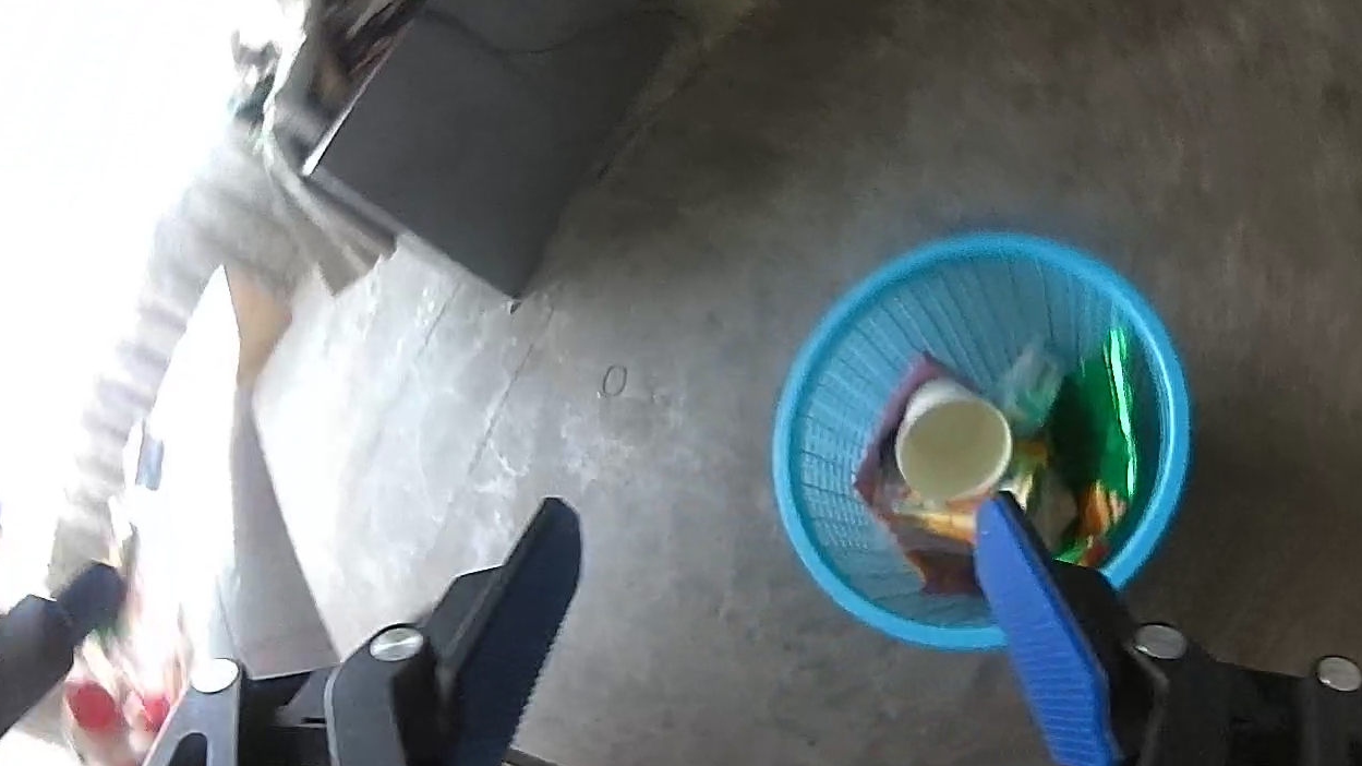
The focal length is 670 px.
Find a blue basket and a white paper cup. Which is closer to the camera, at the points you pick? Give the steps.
Blue basket: pixel (972, 300), depth ≈ 44.0 cm
White paper cup: pixel (954, 439), depth ≈ 38.3 cm
Depths: 38.3 < 44.0
Answer: white paper cup
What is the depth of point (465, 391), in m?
0.925
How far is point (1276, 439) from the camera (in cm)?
43.1
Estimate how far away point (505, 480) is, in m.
0.805
